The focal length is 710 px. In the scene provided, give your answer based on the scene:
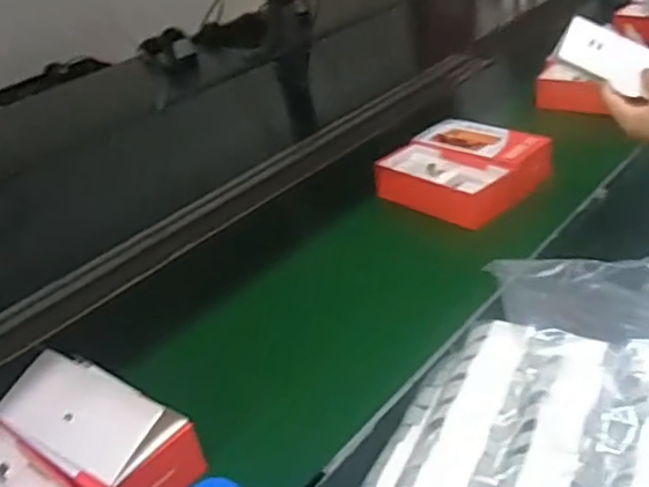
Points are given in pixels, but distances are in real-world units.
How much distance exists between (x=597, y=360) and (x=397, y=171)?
476 millimetres

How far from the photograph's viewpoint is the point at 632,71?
0.768 metres

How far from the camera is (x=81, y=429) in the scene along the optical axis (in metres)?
0.610

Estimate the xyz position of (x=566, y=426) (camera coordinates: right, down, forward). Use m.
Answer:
(0.185, 0.139, 0.525)

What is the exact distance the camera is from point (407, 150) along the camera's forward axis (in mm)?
1011

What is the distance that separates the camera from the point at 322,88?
191.0 centimetres

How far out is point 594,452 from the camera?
0.505m

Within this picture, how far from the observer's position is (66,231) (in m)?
1.415

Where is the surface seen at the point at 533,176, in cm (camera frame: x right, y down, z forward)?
(28.6, -9.1, 94.9)

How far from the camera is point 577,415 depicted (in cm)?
53.3

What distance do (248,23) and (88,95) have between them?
705 millimetres

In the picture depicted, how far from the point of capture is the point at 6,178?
125.0cm

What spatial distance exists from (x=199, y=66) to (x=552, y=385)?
134.6 centimetres

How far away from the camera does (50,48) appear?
52.22 inches

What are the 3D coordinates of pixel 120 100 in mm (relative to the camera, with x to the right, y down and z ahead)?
(-395, -280, 1437)
